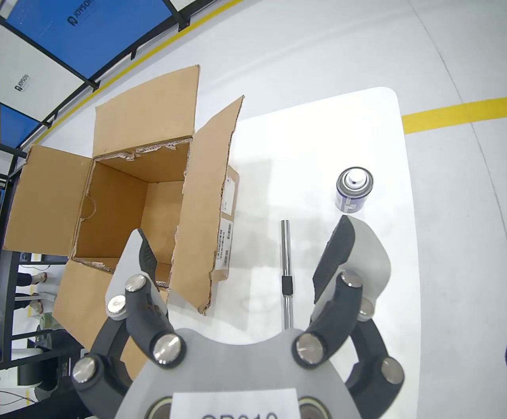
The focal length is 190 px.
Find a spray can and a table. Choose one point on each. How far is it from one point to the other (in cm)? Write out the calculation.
Spray can: pixel (353, 188), depth ≈ 24.1 cm
Table: pixel (356, 131), depth ≈ 35.0 cm
Gap in the image plane ≈ 14.2 cm
Depth gap = 35.0 − 24.1 = 10.9 cm
Distance = √(gap in the image plane² + depth gap²) = √(14.2² + 10.9²) = 17.9 cm
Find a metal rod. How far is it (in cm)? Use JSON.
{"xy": [286, 253], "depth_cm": 35.9}
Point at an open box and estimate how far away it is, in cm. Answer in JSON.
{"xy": [147, 110], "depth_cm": 33.5}
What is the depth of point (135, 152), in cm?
36.8
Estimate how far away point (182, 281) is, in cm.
23.8
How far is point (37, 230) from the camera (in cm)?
37.0
